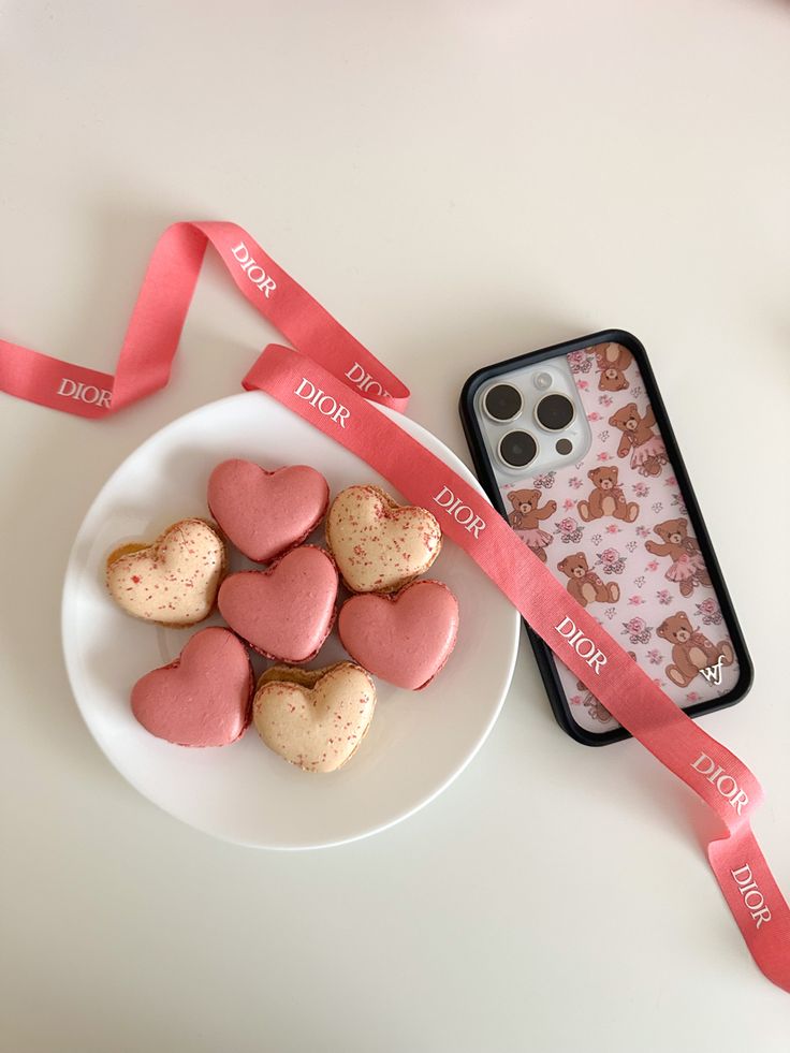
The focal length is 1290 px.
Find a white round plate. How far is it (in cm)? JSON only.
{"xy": [246, 765], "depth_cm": 48.4}
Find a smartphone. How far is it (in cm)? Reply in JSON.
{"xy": [609, 520], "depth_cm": 51.6}
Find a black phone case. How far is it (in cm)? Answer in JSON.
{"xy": [688, 510], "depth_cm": 51.7}
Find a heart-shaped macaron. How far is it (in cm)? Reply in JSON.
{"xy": [199, 692], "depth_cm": 47.0}
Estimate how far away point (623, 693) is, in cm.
50.3
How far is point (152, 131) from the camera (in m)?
0.525
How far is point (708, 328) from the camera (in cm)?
53.8
